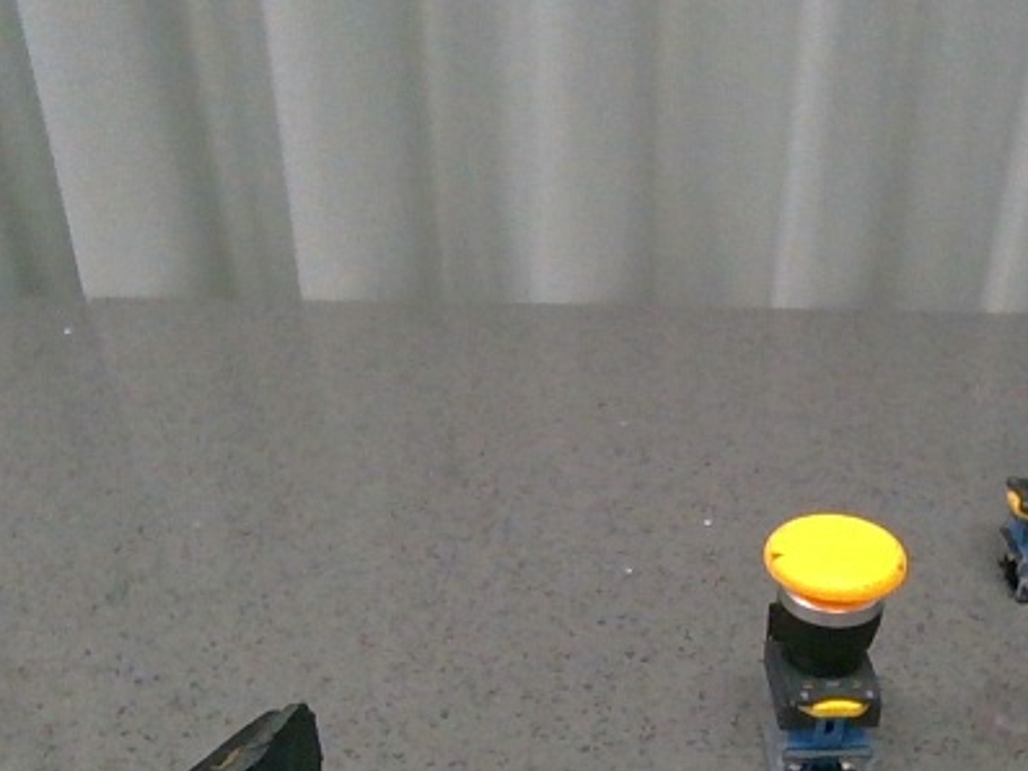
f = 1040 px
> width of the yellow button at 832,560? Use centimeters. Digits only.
4
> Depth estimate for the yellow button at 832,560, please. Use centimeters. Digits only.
28
